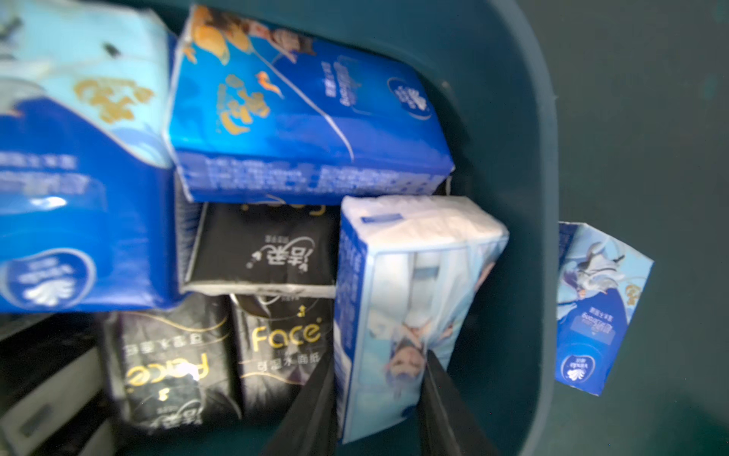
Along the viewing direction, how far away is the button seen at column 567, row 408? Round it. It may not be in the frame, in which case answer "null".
null
What's the z-distance of the light-blue pack seen at column 398, row 296 from the camera? No need to be exact. It may not be in the frame, in which case answer "null".
About 73 millimeters.
